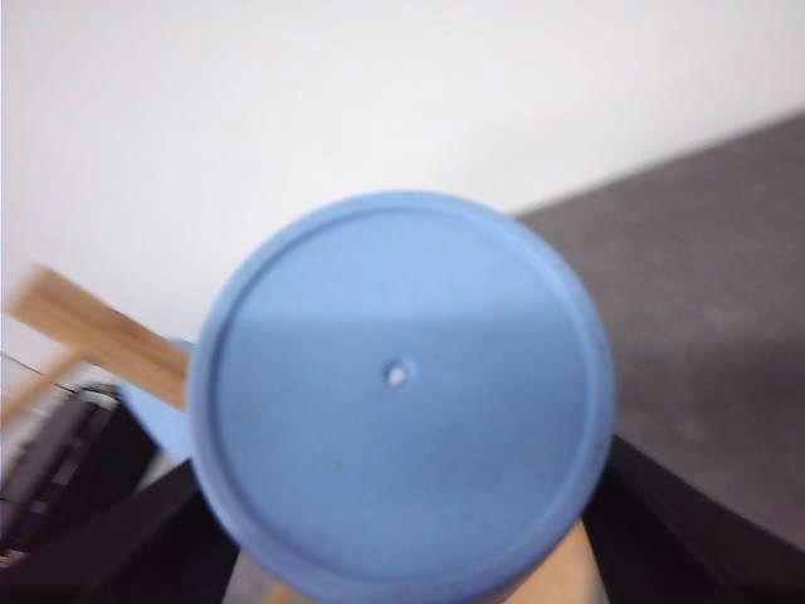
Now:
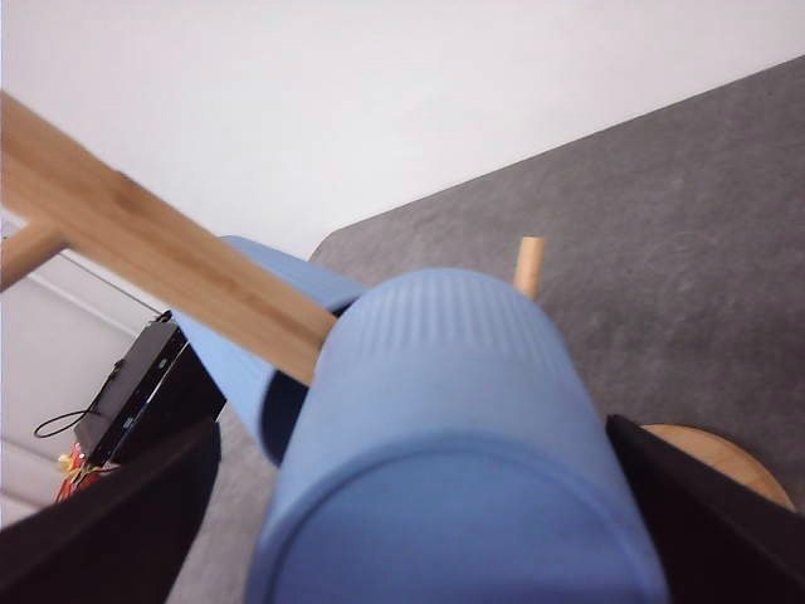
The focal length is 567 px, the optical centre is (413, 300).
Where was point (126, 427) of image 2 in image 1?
[36, 511]
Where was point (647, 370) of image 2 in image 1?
hidden
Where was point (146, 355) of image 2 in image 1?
[56, 435]
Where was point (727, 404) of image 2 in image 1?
hidden
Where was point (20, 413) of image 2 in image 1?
out of view
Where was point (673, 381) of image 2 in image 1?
hidden
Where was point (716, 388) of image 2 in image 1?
hidden
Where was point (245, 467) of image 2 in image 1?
hidden
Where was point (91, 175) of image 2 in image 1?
[108, 318]
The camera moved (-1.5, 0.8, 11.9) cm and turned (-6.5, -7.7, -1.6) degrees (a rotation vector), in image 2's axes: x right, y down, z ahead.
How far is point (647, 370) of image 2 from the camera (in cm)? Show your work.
Match in image 1: hidden, so can't triangulate
Depth ≈ 36.2 cm
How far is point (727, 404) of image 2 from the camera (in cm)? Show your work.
Match in image 1: hidden, so can't triangulate
Depth ≈ 31.3 cm
